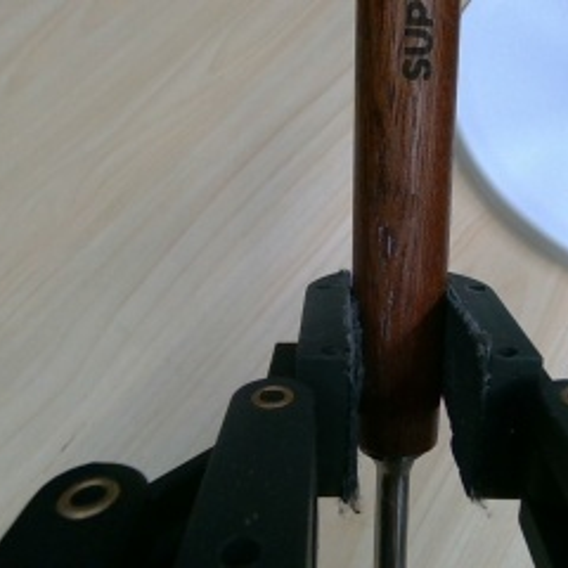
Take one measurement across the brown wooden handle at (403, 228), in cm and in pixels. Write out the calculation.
Physical size: about 1.7 cm
Edge pixels: (353, 226), (447, 230)
Size in the image = sqrt((447 - 353)^2 + (230 - 226)^2) = 94 px
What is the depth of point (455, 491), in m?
0.193
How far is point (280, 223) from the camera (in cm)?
22.8
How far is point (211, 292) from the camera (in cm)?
21.5
